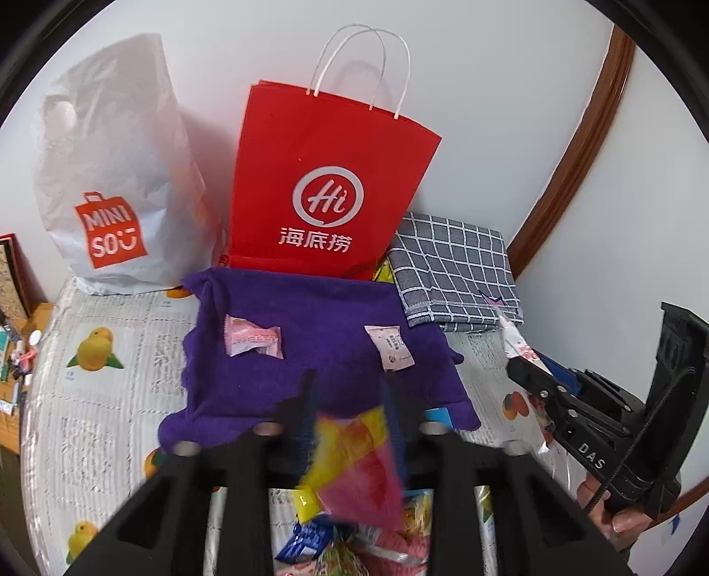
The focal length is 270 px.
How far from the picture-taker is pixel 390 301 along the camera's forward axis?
424 mm

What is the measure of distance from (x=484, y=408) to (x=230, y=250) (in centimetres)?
43.7

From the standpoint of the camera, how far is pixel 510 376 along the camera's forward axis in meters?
0.173

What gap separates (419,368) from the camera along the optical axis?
1.220 ft

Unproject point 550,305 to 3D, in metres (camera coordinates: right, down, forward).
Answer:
(0.534, -0.007, 0.582)

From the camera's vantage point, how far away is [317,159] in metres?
0.263

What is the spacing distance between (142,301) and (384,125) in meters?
0.375

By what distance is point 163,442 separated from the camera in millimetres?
189

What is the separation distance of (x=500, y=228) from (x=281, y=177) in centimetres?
57.3

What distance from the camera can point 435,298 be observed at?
15.99 inches

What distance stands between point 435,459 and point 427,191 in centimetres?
50.6

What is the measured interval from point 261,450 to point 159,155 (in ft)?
0.878

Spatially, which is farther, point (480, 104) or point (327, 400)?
point (480, 104)

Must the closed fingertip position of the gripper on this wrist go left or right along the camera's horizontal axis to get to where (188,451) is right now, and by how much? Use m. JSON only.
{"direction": "left", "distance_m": 0.048}

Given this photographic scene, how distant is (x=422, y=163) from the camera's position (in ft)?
0.969

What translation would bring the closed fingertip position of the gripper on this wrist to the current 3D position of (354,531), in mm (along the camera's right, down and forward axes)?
(5, 166, 54)

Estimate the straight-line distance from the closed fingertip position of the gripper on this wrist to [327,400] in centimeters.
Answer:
18.6

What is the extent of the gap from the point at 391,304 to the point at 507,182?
0.411 m

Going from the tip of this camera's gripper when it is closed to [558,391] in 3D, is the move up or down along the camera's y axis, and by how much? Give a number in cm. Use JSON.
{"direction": "down", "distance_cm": 2.0}

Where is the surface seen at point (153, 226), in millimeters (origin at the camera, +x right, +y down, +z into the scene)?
(-213, -88, 230)

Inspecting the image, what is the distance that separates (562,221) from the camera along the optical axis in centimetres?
52.6

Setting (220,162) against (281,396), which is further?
(220,162)

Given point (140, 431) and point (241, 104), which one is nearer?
point (140, 431)

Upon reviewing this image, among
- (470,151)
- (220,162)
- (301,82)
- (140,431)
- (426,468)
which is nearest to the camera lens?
(426,468)

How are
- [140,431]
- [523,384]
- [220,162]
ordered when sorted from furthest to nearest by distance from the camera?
[220,162]
[140,431]
[523,384]

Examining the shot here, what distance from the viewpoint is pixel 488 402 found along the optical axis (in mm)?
378

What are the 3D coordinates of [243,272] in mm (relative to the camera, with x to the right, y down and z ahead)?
(-142, -47, 345)
